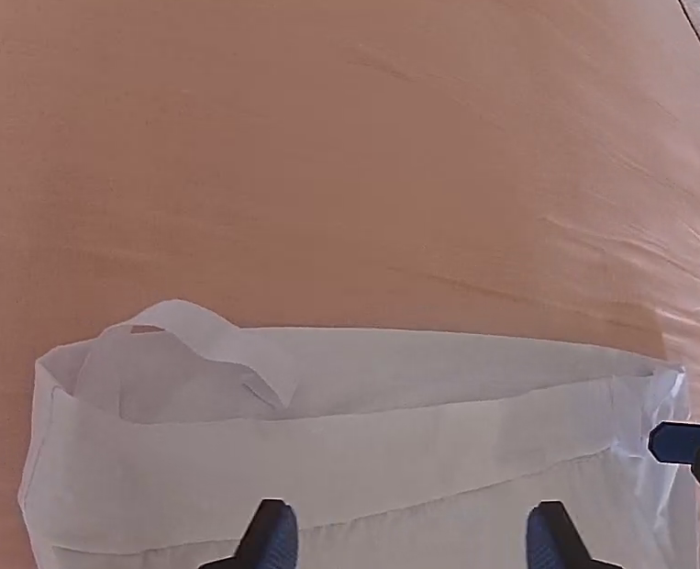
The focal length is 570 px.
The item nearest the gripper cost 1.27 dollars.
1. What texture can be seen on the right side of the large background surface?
It has creases and wrinkles.
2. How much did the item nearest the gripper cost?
1.27 dollars
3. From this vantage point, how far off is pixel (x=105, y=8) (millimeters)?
208
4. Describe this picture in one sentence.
A white, thin-looking item with an open edge and a loose strip lies on a brownish-pink sheet-like surface, with dark gripper tips at the bottom of the view.
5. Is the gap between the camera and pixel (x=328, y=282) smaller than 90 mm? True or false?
false
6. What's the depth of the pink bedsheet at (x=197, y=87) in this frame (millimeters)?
219
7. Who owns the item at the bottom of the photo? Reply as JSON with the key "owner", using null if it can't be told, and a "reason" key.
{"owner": null, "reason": "The photo does not show who owns it."}
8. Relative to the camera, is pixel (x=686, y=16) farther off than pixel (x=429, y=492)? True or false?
true
